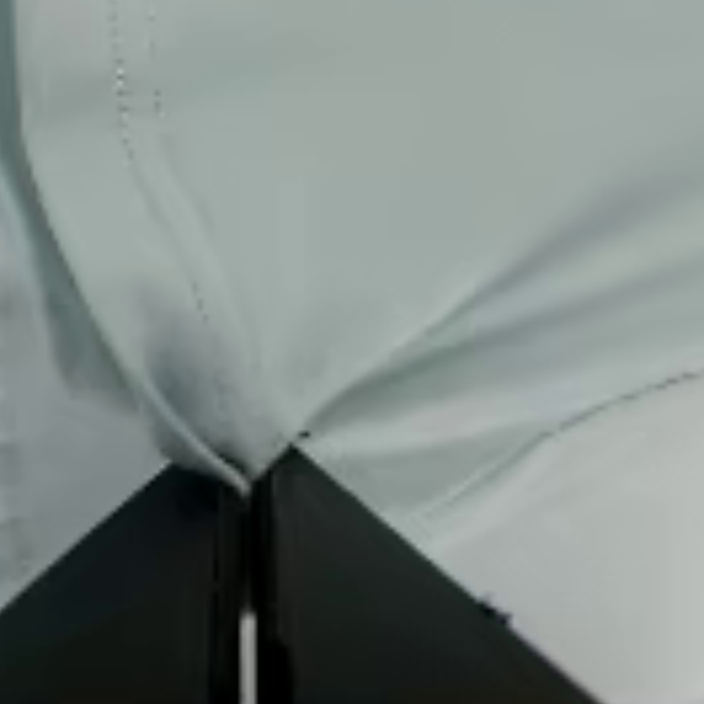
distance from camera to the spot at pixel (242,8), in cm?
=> 23.9 centimetres from the camera.
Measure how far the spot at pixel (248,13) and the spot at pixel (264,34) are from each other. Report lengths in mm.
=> 6 millimetres
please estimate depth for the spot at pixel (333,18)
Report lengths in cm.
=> 25.0 centimetres or so.
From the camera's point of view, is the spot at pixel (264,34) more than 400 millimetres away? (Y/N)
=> N.
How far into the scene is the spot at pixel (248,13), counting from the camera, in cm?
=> Estimated at 24.0 centimetres.
